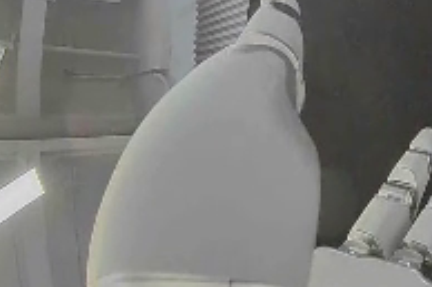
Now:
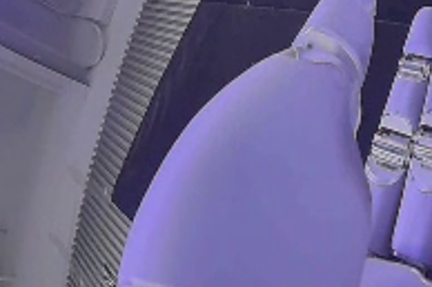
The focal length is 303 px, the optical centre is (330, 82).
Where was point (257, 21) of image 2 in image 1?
out of view
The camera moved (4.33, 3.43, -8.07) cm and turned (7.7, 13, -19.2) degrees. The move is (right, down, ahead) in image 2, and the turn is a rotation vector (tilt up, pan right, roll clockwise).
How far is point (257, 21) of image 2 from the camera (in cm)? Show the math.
In image 1: out of view, so can't triangulate
Depth ≈ 106.3 cm
